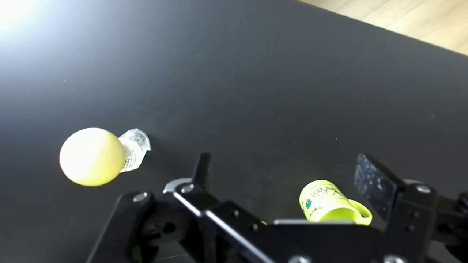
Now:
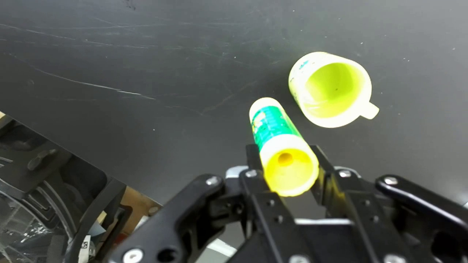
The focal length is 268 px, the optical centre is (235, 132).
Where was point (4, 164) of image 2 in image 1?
out of view
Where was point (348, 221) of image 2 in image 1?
on the gripper
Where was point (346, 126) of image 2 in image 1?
hidden
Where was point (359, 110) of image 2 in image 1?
hidden
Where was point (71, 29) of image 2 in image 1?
hidden
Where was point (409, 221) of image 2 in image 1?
on the gripper
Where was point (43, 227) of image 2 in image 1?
out of view
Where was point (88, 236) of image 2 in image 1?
out of view
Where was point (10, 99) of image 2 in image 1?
out of view
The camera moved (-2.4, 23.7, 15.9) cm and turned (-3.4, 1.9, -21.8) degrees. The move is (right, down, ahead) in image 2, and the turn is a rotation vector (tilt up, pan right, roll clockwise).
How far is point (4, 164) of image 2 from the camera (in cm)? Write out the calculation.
Match in image 1: out of view, so can't triangulate
Depth ≈ 64.0 cm
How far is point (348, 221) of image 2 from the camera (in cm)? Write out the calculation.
Match in image 1: it moves with the camera, so can't triangulate
Depth ≈ 9.5 cm
